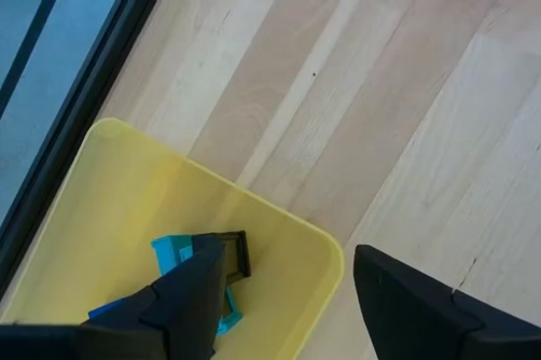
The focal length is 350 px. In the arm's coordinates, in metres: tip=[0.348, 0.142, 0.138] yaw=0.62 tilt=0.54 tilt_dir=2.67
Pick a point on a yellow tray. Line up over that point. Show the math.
Yellow tray: at (125, 205)
Spot straight below the gripper: (325, 248)
Offset right in the picture ≈ -0.167 m
Offset up in the picture ≈ 0.036 m
Picture right, in the arm's axes = (cos(yaw), sin(yaw)) = (cos(0.62), sin(0.62)) = (0.814, 0.581)
Picture up, in the arm's axes = (-sin(yaw), cos(yaw)) = (-0.581, 0.814)
Move = offset right * picture right + offset up * picture up = -0.167 * (0.814, 0.581) + 0.036 * (-0.581, 0.814) = (-0.157, -0.068) m
New position = tip + move = (0.348, 0.142) + (-0.157, -0.068) = (0.191, 0.074) m
Length of the move = sqrt((-0.157)^2 + (-0.068)^2) = 0.171 m
Already lined up (within 0.02 m)? 0.171 >= 0.02, so no
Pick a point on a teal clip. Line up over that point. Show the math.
Teal clip: at (169, 252)
Spot straight below the gripper: (325, 248)
Offset right in the picture ≈ -0.105 m
Offset up in the picture ≈ -0.002 m
Picture right, in the arm's axes = (cos(yaw), sin(yaw)) = (cos(0.62), sin(0.62)) = (0.814, 0.581)
Picture up, in the arm's axes = (-sin(yaw), cos(yaw)) = (-0.581, 0.814)
Move = offset right * picture right + offset up * picture up = -0.105 * (0.814, 0.581) + (-0.002) * (-0.581, 0.814) = (-0.084, -0.063) m
New position = tip + move = (0.348, 0.142) + (-0.084, -0.063) = (0.264, 0.079) m
Length of the move = sqrt((-0.084)^2 + (-0.063)^2) = 0.105 m
Already lined up (within 0.02 m)? 0.105 >= 0.02, so no
